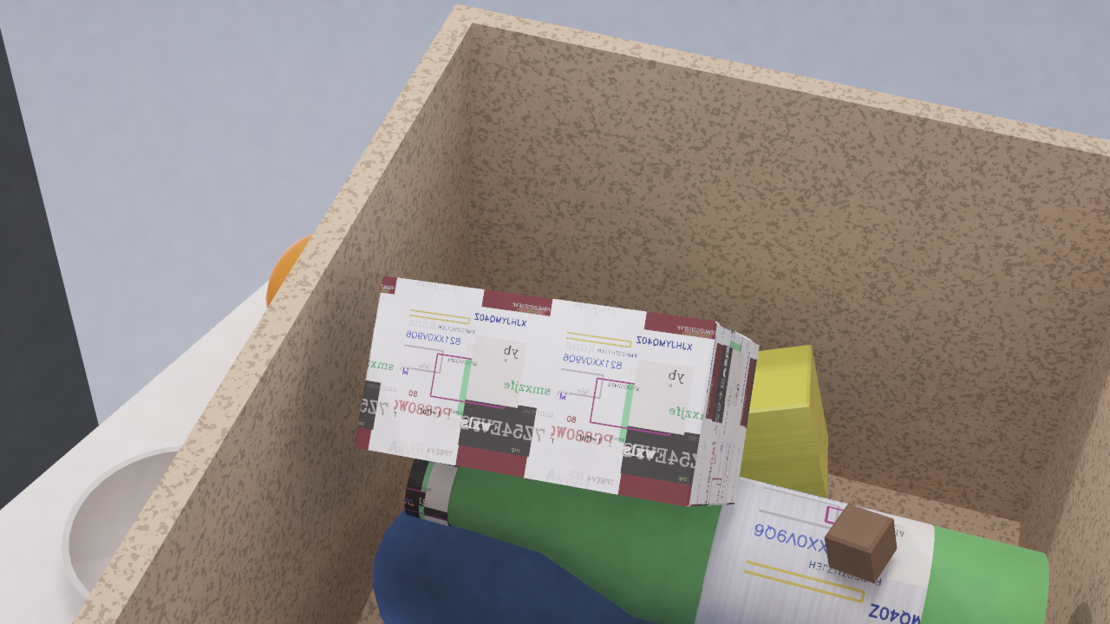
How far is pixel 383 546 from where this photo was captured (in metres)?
0.592

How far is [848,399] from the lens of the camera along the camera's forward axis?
0.692 m

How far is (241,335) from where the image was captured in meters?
0.780

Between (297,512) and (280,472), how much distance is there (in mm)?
34

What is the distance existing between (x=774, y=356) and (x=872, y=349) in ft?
0.187

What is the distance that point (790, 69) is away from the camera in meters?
2.169

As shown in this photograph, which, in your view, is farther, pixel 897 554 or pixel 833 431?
pixel 833 431

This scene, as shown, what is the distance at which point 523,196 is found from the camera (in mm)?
664

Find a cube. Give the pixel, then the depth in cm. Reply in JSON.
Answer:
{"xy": [860, 542], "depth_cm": 50.2}

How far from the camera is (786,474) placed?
0.615m

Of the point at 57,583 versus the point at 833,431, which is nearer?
the point at 57,583

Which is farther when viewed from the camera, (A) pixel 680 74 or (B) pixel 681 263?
(B) pixel 681 263

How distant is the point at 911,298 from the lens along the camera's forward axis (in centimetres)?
64.1

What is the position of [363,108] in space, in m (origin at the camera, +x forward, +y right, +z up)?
(2.051, -0.262, 0.279)

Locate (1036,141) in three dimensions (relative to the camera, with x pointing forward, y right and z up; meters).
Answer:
(0.571, 0.184, 0.065)

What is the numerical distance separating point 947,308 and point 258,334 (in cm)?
30.8

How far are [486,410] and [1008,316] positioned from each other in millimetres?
263

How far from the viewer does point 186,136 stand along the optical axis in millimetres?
1989
